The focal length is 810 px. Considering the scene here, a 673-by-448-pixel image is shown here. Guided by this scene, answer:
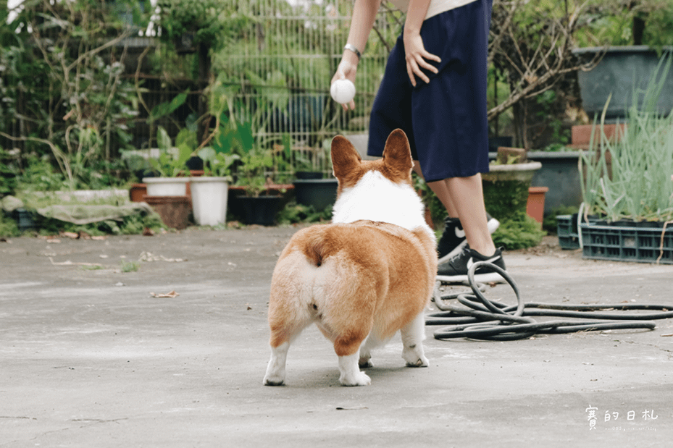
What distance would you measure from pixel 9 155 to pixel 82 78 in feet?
4.23

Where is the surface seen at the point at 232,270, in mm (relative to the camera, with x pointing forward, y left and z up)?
(5118, 654, -292)

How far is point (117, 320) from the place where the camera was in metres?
3.32

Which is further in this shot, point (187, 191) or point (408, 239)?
point (187, 191)

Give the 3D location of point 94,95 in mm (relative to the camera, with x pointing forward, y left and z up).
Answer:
(9370, 2801, 1484)

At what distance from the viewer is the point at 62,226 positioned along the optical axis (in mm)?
8089

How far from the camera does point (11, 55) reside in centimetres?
911

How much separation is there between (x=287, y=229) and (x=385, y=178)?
20.9ft

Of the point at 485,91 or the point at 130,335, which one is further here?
the point at 485,91

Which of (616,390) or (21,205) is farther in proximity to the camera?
(21,205)

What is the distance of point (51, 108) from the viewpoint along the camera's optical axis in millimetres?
9538

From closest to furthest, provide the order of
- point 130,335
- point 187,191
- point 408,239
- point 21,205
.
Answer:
point 408,239 < point 130,335 < point 21,205 < point 187,191

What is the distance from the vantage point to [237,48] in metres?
10.3

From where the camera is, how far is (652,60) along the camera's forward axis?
768cm

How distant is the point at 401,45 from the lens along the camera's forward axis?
3860 mm

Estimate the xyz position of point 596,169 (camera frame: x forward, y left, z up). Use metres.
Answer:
(5.35, -1.71, 0.36)

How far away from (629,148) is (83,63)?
6.70m

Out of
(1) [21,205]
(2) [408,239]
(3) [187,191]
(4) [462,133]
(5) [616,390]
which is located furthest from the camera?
(3) [187,191]

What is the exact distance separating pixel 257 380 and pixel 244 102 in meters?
8.43

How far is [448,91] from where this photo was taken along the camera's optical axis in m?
3.72

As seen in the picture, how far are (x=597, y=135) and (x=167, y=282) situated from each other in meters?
4.29

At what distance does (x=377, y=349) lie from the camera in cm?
270

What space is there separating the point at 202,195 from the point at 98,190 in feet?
3.76
